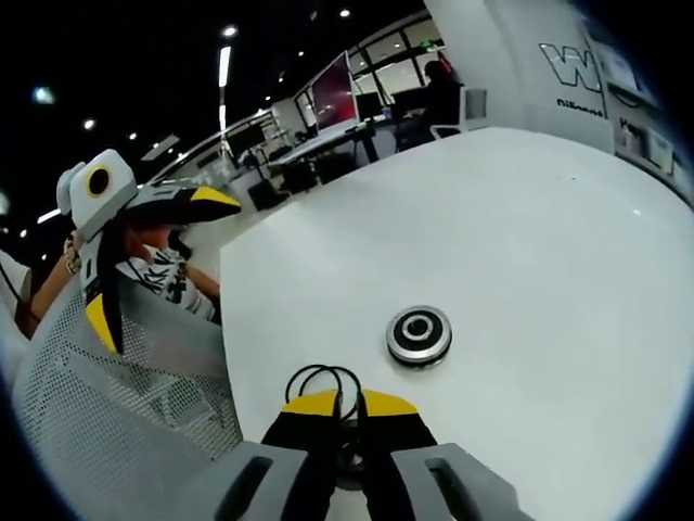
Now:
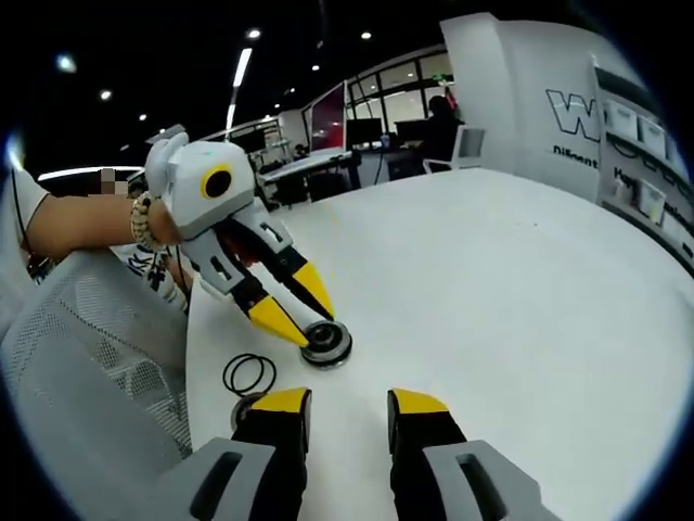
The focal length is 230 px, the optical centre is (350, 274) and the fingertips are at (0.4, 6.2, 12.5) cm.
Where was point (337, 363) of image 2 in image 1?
[436, 362]
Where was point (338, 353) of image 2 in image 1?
[438, 348]
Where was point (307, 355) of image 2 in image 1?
[399, 355]
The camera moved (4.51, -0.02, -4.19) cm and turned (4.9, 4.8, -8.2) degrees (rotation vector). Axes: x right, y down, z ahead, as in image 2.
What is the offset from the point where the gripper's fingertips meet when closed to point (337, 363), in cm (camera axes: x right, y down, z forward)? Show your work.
In image 1: (436, 362)
Lens distortion: too large to triangulate
Estimated depth ≈ 17.2 cm
Right of the camera ≈ -1.0 cm
Down from the camera ≈ 7.0 cm
From the fingertips = (right, down, depth) - fingertips = (-1.0, 7.0, 17.2) - (0.4, 6.2, 12.5) = (-1.4, 0.8, 4.7) cm
Between the fingers? no
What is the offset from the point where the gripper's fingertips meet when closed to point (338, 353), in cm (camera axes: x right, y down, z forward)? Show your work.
In image 1: (438, 348)
Lens distortion: too large to triangulate
Estimated depth ≈ 16.8 cm
Right of the camera ≈ -0.9 cm
Down from the camera ≈ 6.0 cm
From the fingertips = (right, down, depth) - fingertips = (-0.9, 6.0, 16.8) - (0.4, 6.2, 12.5) = (-1.3, -0.2, 4.3) cm
Between the fingers? no
